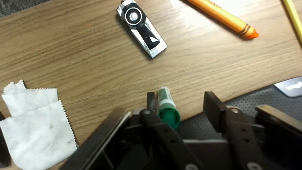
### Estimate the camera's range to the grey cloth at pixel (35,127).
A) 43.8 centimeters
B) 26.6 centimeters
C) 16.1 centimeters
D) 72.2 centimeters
B

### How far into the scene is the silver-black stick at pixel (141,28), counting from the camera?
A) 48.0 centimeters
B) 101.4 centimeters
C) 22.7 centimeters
C

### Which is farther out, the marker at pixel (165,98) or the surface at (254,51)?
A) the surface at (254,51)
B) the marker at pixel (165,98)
A

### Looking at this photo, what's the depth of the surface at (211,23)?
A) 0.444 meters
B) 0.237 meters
B

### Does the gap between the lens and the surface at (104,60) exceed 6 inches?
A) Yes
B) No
A

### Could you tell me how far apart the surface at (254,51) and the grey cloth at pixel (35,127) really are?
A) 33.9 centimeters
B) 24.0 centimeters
A

